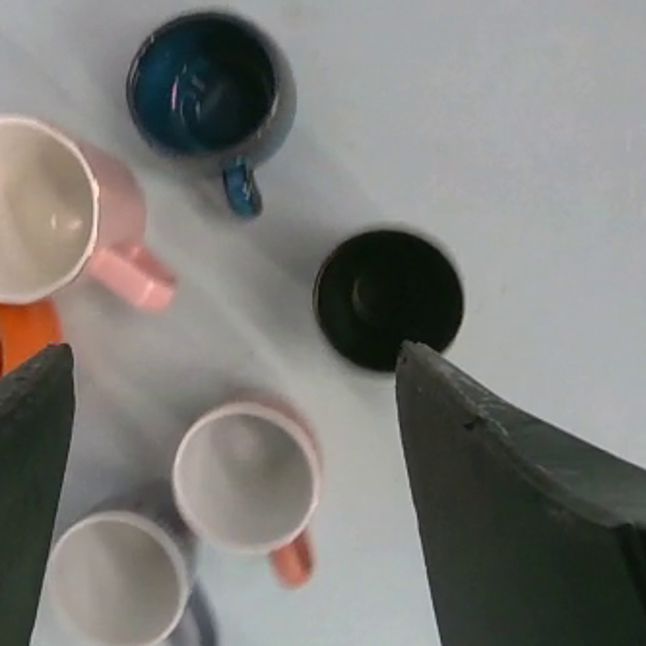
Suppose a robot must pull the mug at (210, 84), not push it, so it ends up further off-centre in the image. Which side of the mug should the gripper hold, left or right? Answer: Left.
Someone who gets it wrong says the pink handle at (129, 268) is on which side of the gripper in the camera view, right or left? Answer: Right.
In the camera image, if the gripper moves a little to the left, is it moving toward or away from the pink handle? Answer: Toward.
